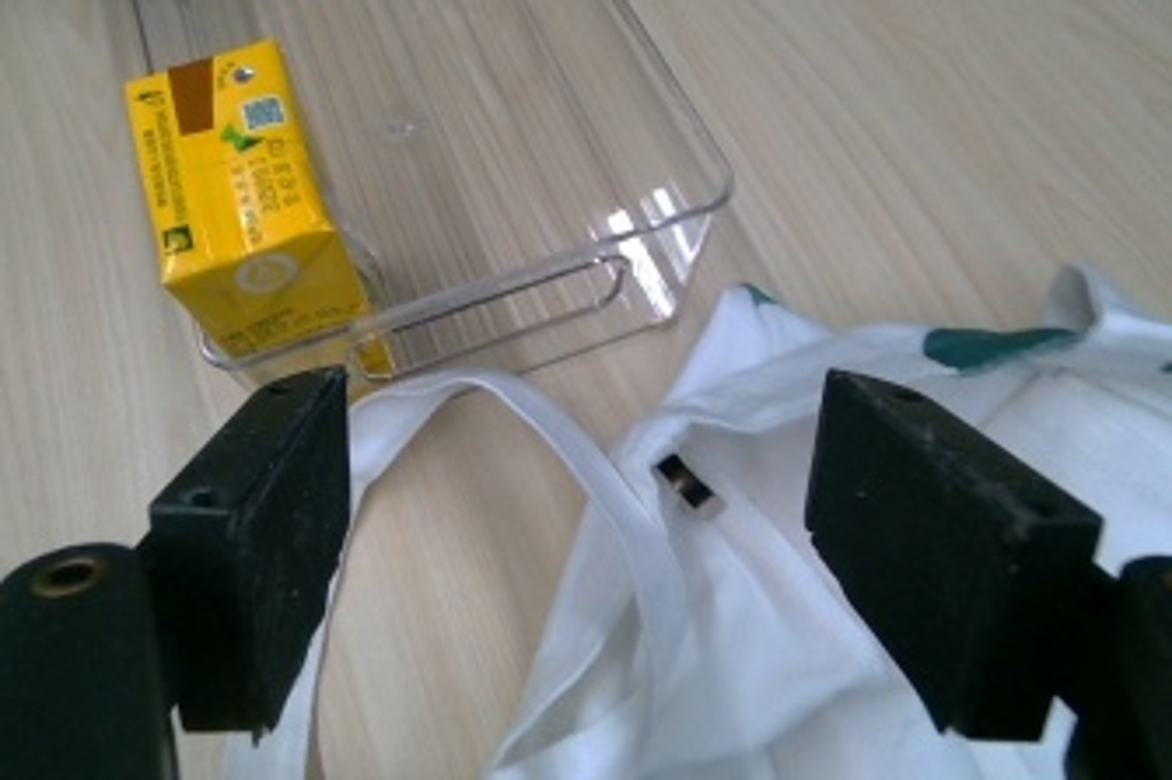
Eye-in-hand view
Query: Estimate the yellow carton's real width, not how big it looks in the image.
[A] 0.04 m
[B] 0.08 m
[C] 0.02 m
Result: A
Query: Estimate the physical length of the yellow carton from the picture.
[A] 0.07 m
[B] 0.03 m
Result: A
Query: Can you tell me which is farther away, the yellow carton or the white cloth bag?
[A] the white cloth bag
[B] the yellow carton
Result: A
